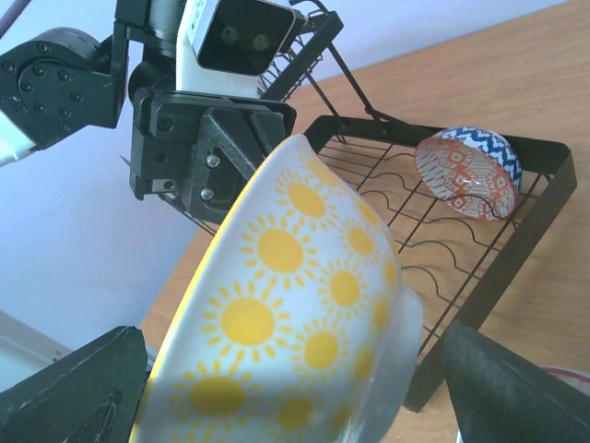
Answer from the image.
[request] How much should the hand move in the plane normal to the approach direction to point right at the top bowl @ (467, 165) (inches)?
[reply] right by 7.9 / down by 2.2
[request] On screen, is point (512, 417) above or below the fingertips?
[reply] below
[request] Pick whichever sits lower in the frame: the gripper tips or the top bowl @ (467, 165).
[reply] the gripper tips
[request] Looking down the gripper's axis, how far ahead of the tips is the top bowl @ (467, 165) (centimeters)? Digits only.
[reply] 33.9
